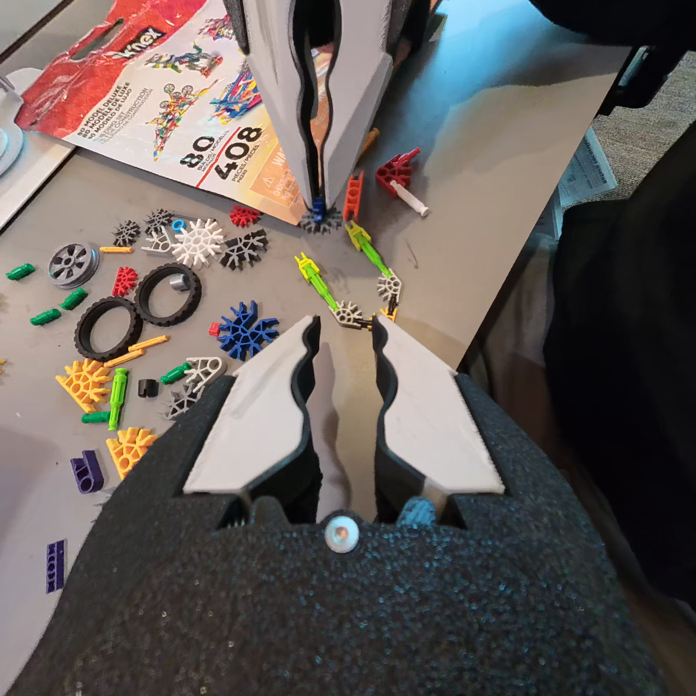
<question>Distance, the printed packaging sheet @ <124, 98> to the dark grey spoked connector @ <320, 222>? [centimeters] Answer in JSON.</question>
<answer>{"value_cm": 26.7}</answer>
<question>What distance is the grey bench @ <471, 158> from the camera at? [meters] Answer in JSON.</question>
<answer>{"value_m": 0.197}</answer>
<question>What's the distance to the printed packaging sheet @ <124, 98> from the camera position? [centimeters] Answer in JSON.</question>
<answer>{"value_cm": 26.1}</answer>
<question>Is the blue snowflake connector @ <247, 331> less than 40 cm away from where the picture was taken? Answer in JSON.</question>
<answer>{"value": true}</answer>
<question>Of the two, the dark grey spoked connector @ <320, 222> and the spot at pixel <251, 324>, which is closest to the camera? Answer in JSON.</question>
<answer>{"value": "dark grey spoked connector @ <320, 222>"}</answer>
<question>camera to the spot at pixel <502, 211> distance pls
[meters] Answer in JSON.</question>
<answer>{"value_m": 0.182}</answer>
